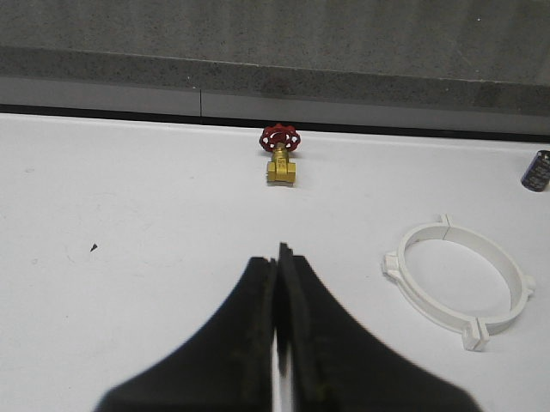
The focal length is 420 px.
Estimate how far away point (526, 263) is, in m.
0.45
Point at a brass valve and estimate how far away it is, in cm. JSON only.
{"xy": [279, 139], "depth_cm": 53.5}
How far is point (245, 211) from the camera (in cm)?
47.1
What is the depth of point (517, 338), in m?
0.38
